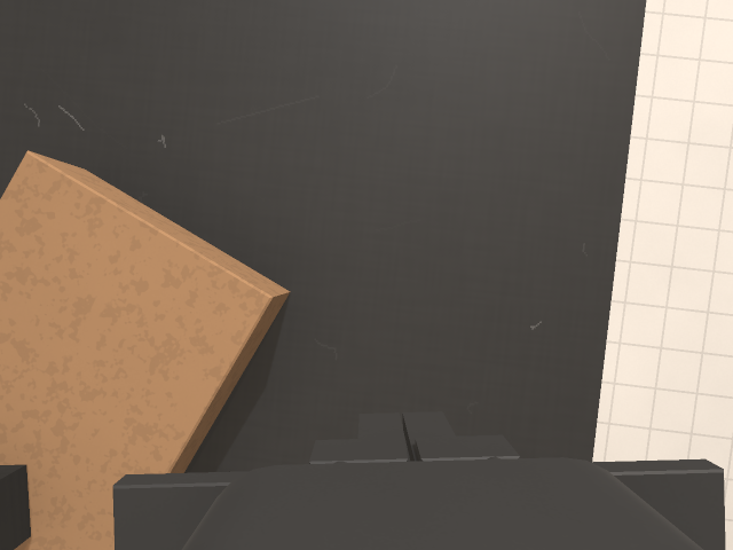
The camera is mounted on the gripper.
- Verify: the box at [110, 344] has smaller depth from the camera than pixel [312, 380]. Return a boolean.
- true
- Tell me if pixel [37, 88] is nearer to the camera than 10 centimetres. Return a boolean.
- false
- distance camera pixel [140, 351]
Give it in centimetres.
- The depth is 15.5 centimetres.
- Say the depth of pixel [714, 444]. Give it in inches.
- Approximately 7.2 inches.
